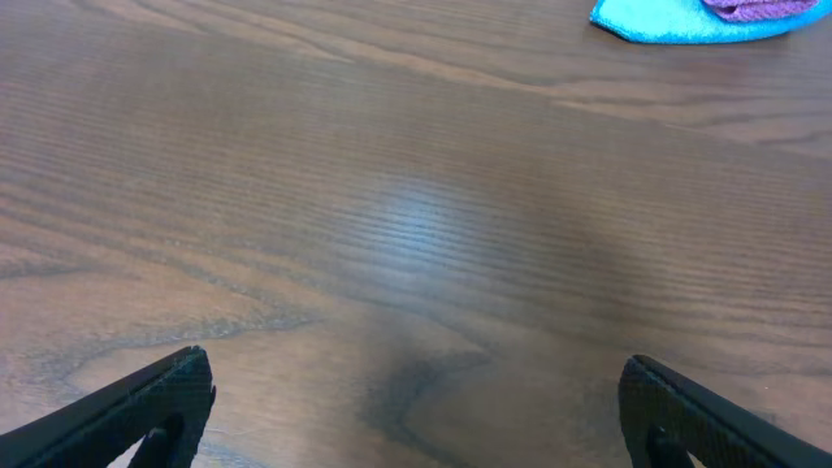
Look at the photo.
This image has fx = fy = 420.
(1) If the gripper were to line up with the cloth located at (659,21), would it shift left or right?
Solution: right
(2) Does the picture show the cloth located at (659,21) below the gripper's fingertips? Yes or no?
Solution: no
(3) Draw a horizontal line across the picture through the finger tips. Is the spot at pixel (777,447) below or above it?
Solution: below
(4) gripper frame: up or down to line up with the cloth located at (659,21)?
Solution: up
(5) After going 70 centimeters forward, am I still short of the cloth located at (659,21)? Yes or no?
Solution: no
